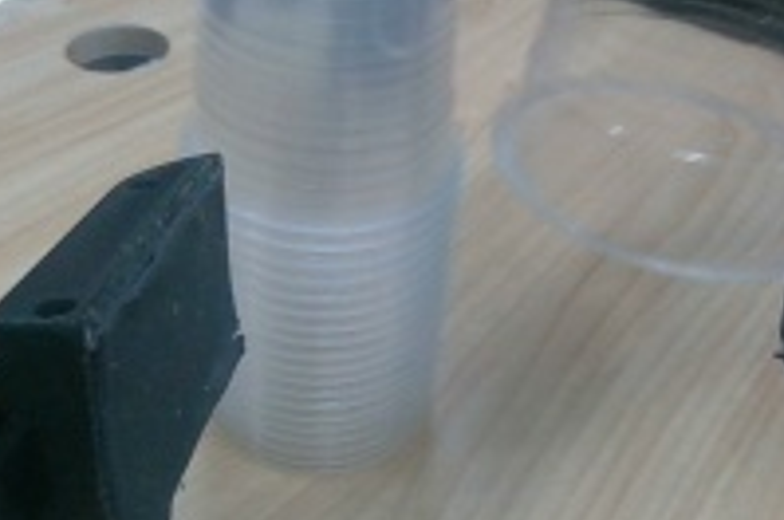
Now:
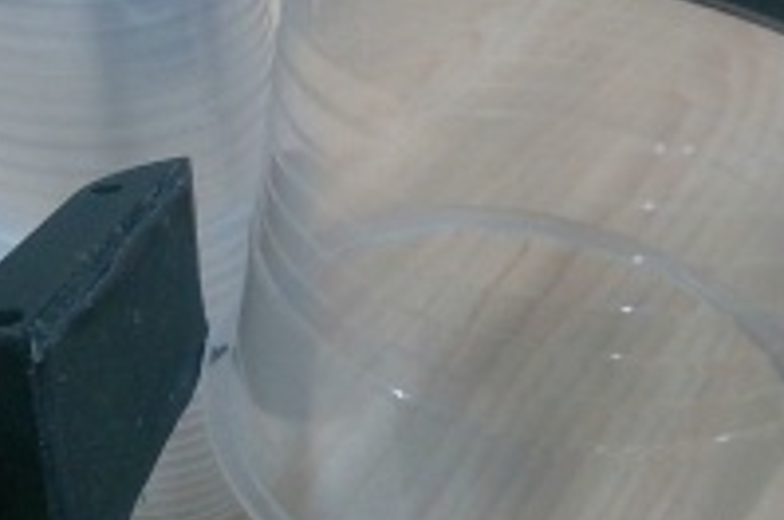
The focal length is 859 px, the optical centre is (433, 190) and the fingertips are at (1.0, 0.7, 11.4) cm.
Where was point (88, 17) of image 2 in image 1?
[330, 41]
